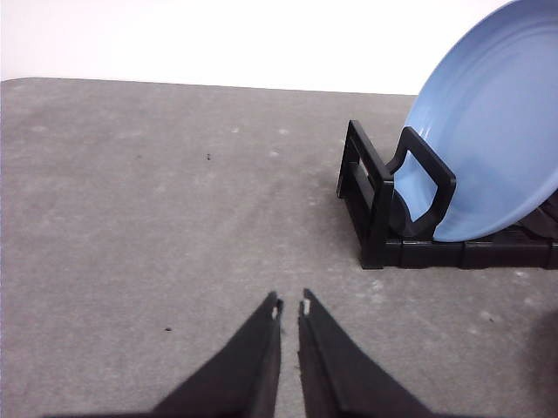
pixel (266, 285) depth estimate (cm): 29.2
pixel (265, 353) depth estimate (cm): 8.7
pixel (215, 372) depth estimate (cm): 8.0
pixel (105, 335) depth estimate (cm): 24.6
pixel (213, 280) depth estimate (cm): 29.2
pixel (401, 191) depth estimate (cm): 38.3
distance camera to pixel (386, 243) (cm): 31.3
